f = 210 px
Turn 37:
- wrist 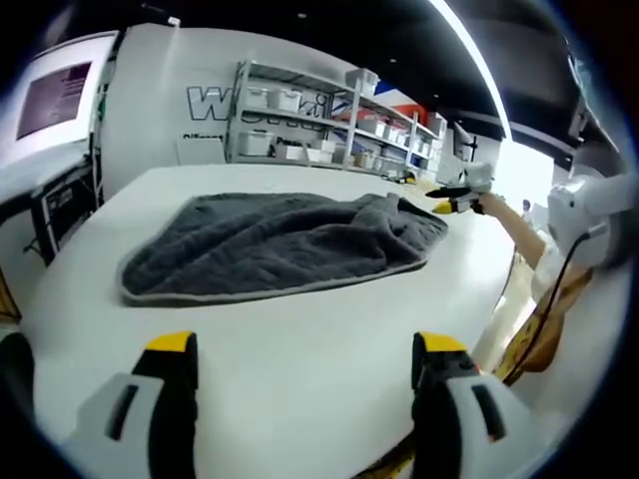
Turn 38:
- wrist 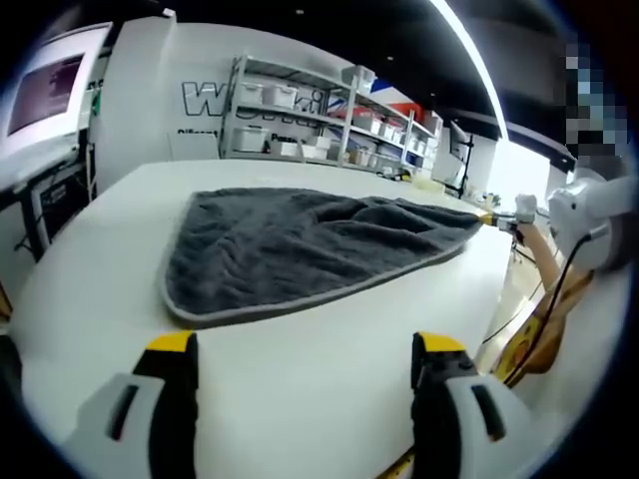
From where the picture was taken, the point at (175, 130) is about 1.814 m away.
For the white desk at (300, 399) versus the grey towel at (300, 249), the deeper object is the grey towel.
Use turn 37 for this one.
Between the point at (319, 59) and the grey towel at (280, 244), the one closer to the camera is the grey towel at (280, 244).
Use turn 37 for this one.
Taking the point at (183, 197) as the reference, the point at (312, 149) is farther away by 2.129 m.
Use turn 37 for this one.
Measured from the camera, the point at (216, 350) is 0.122 m away.
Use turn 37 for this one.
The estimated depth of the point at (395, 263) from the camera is 0.266 m.
